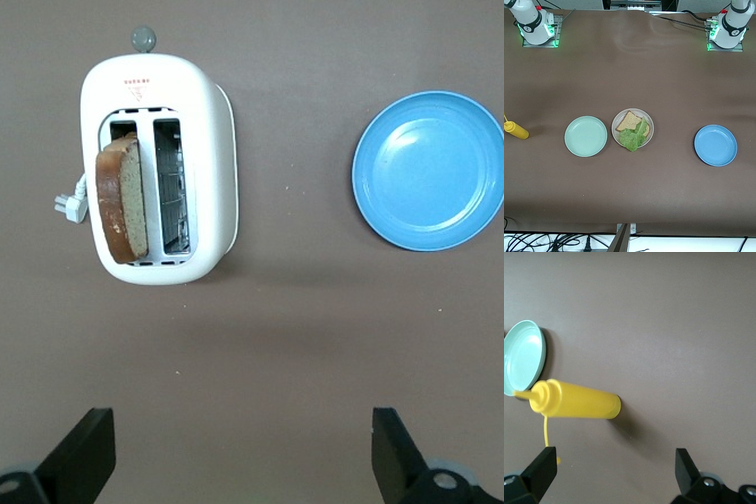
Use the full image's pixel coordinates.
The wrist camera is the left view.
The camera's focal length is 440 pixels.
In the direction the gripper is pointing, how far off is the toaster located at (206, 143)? Estimated 0.266 m.
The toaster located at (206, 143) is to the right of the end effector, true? No.
